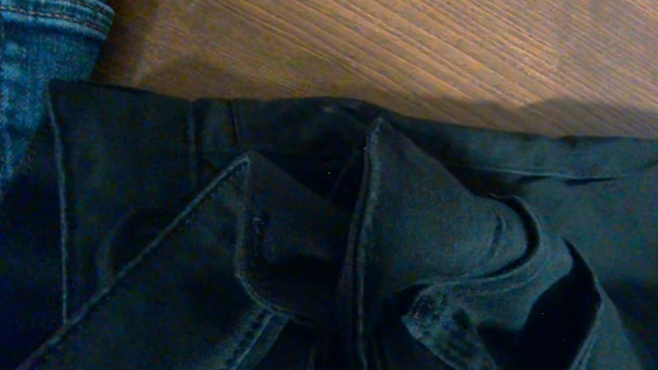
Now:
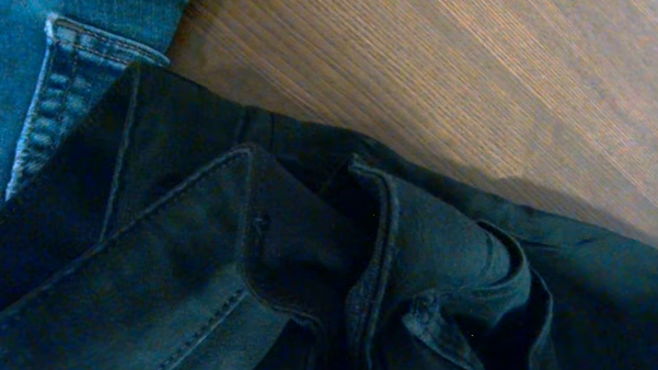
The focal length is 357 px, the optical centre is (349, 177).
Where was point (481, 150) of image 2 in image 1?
[500, 46]
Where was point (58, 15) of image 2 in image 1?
out of view
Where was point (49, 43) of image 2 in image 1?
out of view
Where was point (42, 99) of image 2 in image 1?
out of view
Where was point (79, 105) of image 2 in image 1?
[18, 74]
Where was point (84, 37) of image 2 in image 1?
out of view
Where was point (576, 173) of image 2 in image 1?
[628, 52]
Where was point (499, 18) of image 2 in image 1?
out of view
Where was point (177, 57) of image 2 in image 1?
[126, 7]
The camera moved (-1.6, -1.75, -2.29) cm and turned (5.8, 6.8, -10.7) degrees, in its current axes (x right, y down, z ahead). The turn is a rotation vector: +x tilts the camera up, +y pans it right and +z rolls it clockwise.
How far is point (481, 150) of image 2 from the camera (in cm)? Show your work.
In image 1: (500, 46)
Lens distortion: small
With the camera's turn undone = (500, 46) rotated by (-5.8, -6.8, 10.7) degrees = (466, 114)
Shift in y = 114 − 150 = -36 px
Pixels from centre = 114 − 177 = -63 px
Depth = (focal length × move down − pixels from centre × move ahead) / shift = (357 × (-1.75) − (-63) × (-2.29)) / (-36) = (-624.75 − 144.27) / (-36) = -769.02 / (-36) = 21.4 cm
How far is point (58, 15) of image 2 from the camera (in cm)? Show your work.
In image 1: out of view, so can't triangulate
Depth by eye ≈ 13.3 cm
